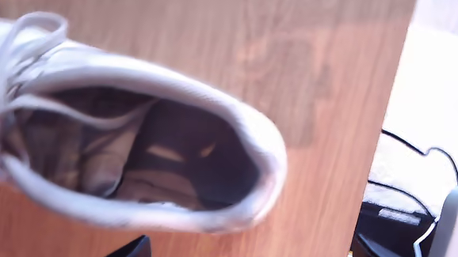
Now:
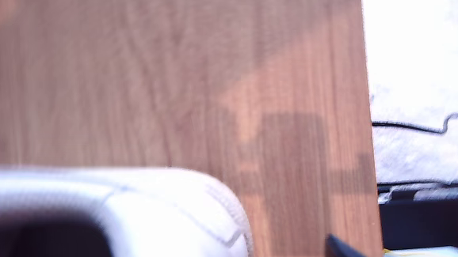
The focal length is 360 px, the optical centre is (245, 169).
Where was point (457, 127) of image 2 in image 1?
[437, 156]
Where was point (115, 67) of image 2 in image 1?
[228, 25]
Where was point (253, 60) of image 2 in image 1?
[322, 53]
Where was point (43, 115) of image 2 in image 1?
[169, 42]
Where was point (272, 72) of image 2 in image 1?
[331, 66]
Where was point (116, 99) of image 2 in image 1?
[222, 48]
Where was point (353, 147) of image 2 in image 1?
[365, 134]
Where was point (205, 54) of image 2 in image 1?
[292, 38]
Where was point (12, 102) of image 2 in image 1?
[151, 25]
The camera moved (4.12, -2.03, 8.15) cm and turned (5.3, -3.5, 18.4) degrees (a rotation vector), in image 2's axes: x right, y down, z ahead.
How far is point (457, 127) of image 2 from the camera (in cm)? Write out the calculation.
Match in image 1: (437, 156)
Lens distortion: small
Corrected for the turn = (437, 156) rotated by (-5.3, 3.5, -18.4) degrees = (455, 124)
Disparity in y = 124 - 127 = -3 px, too small to triangulate
Estimated depth: about 95.1 cm
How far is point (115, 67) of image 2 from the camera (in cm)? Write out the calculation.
Match in image 1: (228, 25)
Lens distortion: small
Corrected for the turn = (228, 25) rotated by (-5.3, 3.5, -18.4) degrees = (212, 71)
Disparity in x = 212 - 115 = 97 px
Pixels from centre = 212 - 245 = -33 px
Depth = (focal length * move right - pixels from centre * move ahead) / disparity = (360 * 4.12 - (-33) * 8.15) / 97 = (1483.2 - (-268.95)) / 97 = 1752.15 / 97 = 18.1 cm
